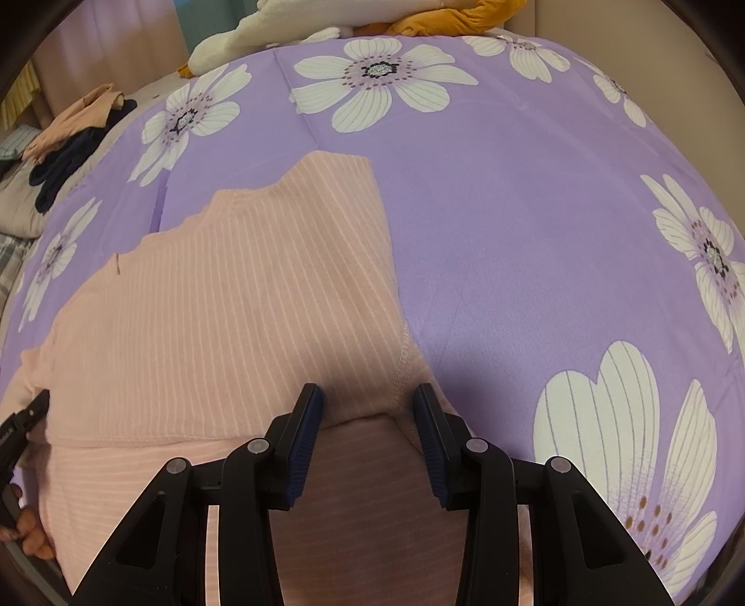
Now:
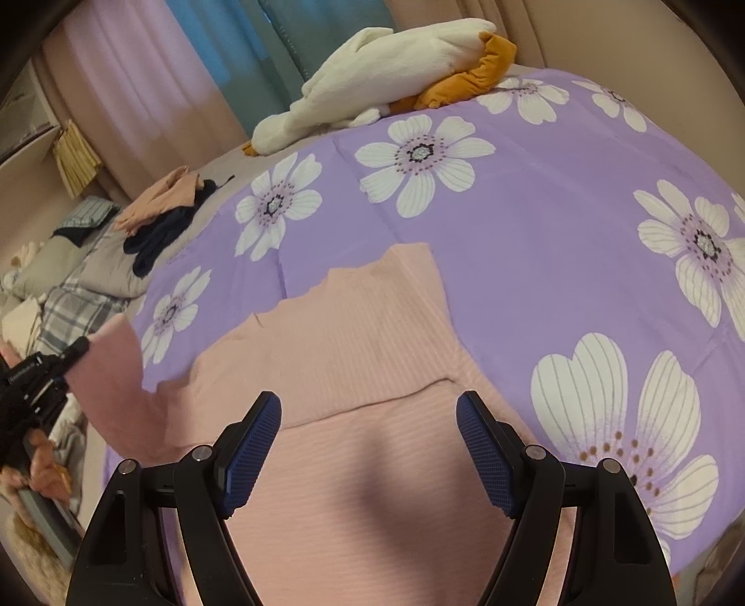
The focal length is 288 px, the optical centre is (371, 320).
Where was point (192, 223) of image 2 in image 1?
[98, 147]
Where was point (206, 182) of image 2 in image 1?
[127, 102]
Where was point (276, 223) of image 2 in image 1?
[180, 141]
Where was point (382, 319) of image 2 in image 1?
[273, 271]
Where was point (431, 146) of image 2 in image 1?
[395, 65]
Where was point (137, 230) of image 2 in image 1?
[45, 157]
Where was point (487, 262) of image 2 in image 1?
[462, 202]
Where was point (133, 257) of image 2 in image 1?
[38, 189]
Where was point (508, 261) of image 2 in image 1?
[496, 207]
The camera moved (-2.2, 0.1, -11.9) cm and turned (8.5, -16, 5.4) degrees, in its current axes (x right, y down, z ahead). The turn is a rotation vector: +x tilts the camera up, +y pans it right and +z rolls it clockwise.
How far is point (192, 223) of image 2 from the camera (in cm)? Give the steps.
Match in image 1: (98, 147)
Lens distortion: too large to triangulate
Depth by eye ≈ 61.7 cm
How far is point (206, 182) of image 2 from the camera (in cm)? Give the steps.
Match in image 1: (127, 102)
Lens distortion: too large to triangulate
Depth by eye ≈ 67.6 cm
